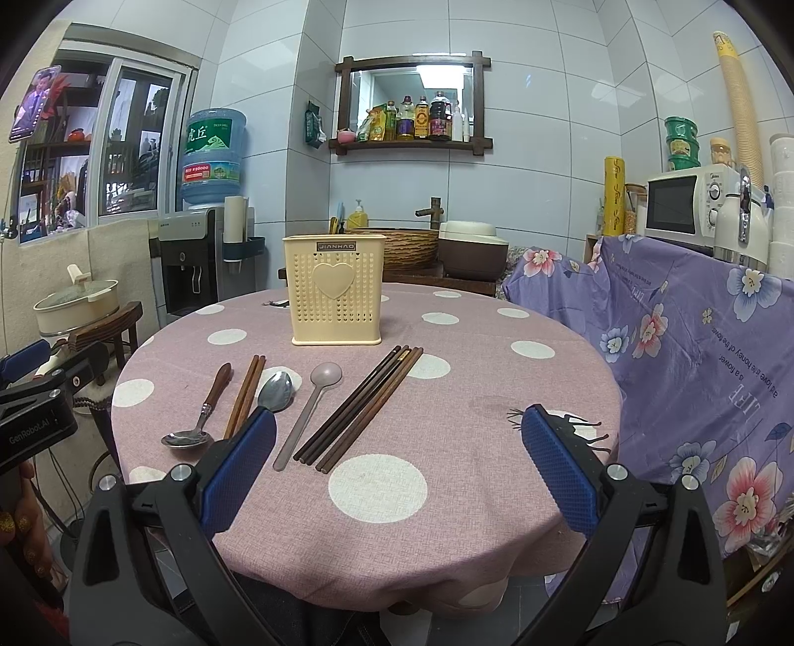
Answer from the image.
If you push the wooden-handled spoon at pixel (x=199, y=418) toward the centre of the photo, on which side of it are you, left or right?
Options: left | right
left
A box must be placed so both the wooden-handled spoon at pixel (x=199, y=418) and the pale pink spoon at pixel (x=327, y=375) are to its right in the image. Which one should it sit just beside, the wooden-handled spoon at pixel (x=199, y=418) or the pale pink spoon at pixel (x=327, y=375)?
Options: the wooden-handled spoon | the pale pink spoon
the wooden-handled spoon
